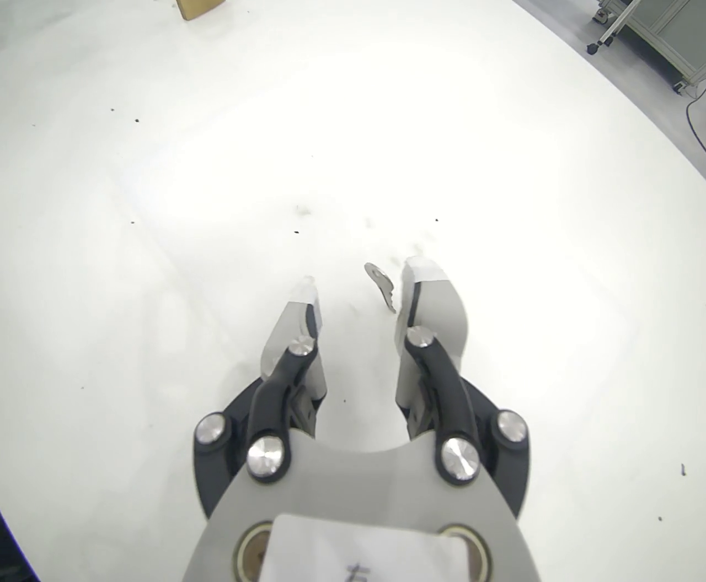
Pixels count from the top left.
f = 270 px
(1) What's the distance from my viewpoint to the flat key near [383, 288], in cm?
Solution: 15.3 centimetres
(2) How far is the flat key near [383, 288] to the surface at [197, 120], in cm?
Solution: 17.4 centimetres
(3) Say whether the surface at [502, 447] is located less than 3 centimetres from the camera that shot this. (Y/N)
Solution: N
